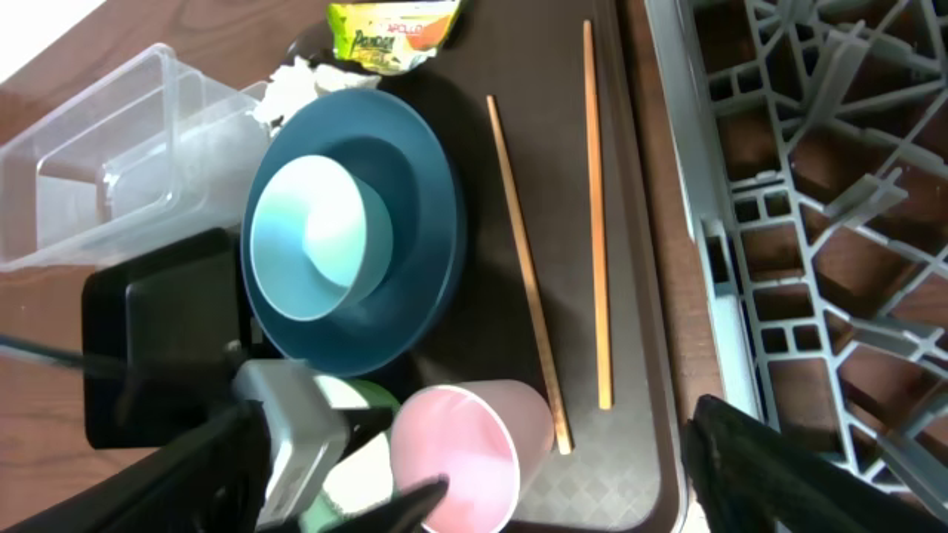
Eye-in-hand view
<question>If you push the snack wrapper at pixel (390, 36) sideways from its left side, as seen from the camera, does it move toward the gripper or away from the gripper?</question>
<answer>toward the gripper</answer>
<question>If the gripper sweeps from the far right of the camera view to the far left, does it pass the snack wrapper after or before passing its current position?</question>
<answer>after</answer>
